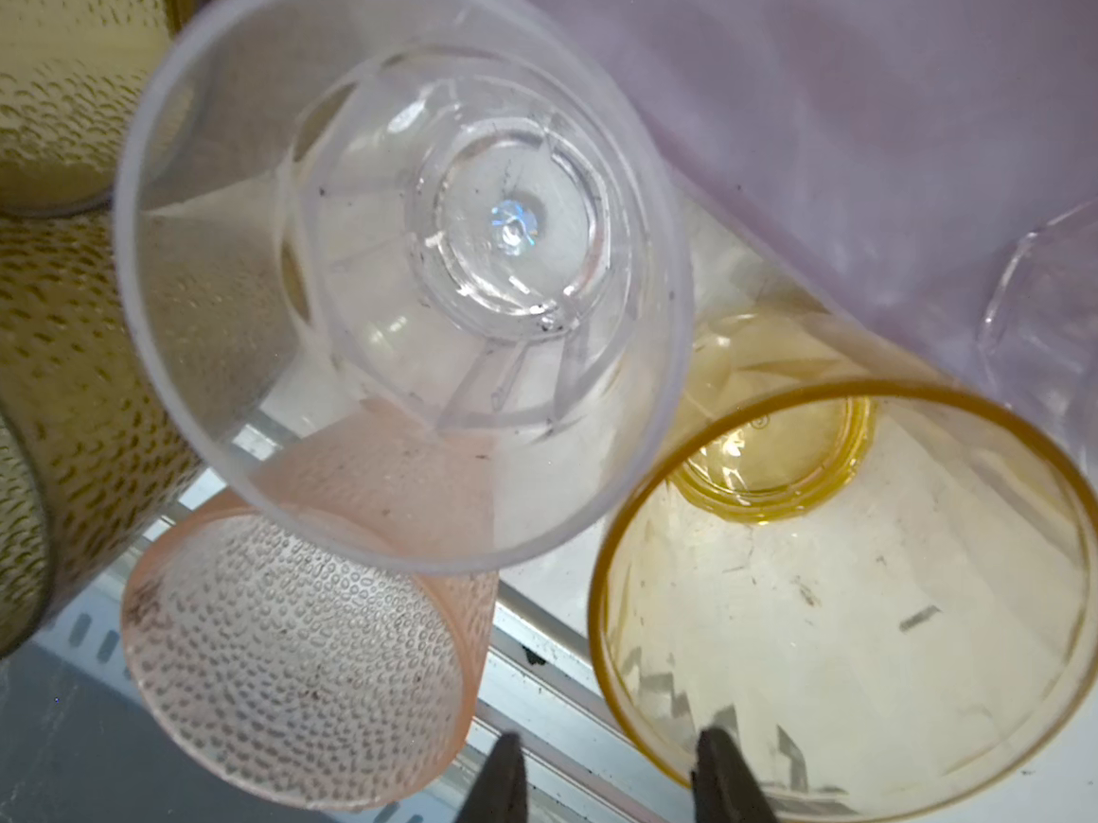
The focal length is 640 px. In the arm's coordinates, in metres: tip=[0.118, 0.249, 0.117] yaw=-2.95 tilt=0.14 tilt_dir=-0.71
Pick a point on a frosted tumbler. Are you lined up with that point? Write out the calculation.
Frosted tumbler: at (458, 317)
Where the gripper would land: (602, 687)
Error right in the picture: about -0.047 m
Error up in the picture: about 0.039 m
Picture right, in the arm's axes = (cos(yaw), sin(yaw)) = (cos(-2.95), sin(-2.95)) = (-0.982, -0.190)
Picture up, in the arm's axes = (-sin(yaw), cos(yaw)) = (0.190, -0.982)
Move = error right * picture right + error up * picture up = -0.047 * (-0.982, -0.190) + 0.039 * (0.190, -0.982) = (0.054, -0.029) m
Goal = tip + move = (0.118, 0.249) + (0.054, -0.029) = (0.172, 0.220) m
Length of the move = sqrt(0.054^2 + (-0.029)^2) = 0.061 m
Lined up (within 0.02 m)? 0.061 >= 0.02, so no
